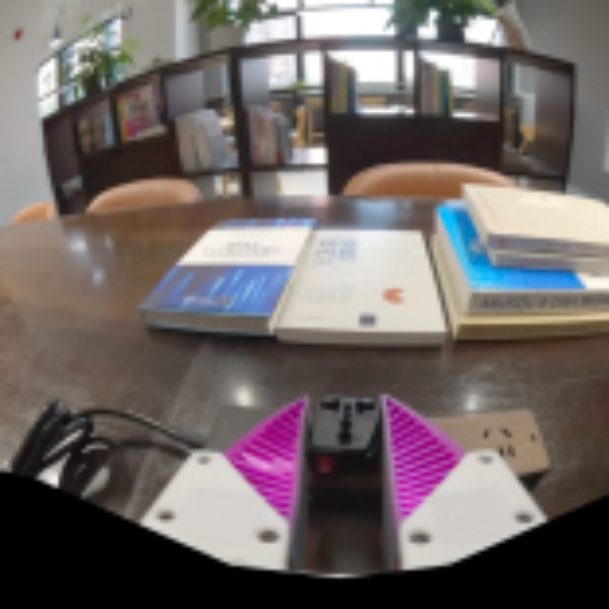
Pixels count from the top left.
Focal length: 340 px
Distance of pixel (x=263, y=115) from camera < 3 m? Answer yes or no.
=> yes
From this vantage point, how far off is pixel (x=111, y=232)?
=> about 0.640 m
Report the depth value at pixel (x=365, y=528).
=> about 0.173 m
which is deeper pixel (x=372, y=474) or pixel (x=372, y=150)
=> pixel (x=372, y=150)
